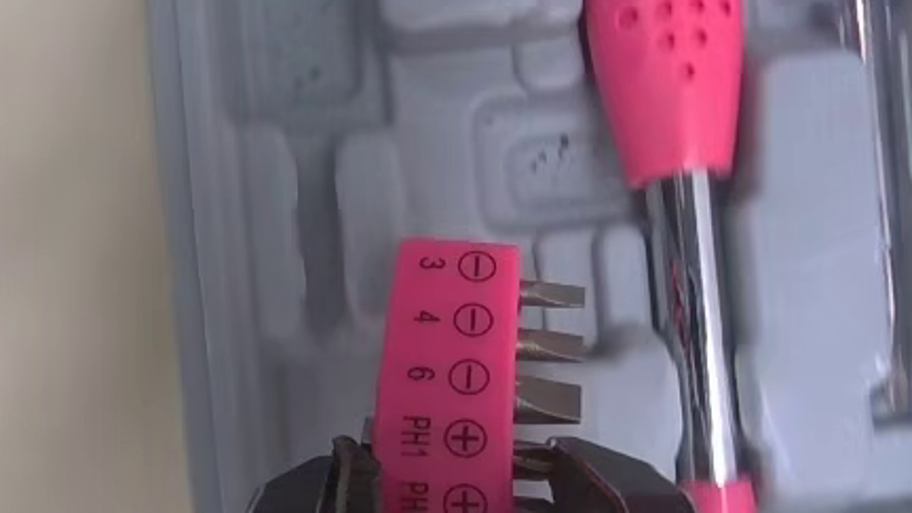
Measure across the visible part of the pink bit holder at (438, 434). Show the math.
Physical size ≈ 1.7 cm
Endpoints: (370, 434), (514, 435)
Size in the image = √((514 - 370)² + (435 - 434)²) = 144 px
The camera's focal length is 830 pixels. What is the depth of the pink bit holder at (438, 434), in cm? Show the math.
Depth = focal length · physical size / size in the image = 830 · 1.7 / 144 = 9.8 cm
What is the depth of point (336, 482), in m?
0.085
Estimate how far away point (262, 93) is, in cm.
12.7
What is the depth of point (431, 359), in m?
0.102
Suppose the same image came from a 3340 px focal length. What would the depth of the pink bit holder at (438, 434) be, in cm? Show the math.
Depth = focal length · physical size / size in the image = 3340 · 1.7 / 144 = 39.4 cm
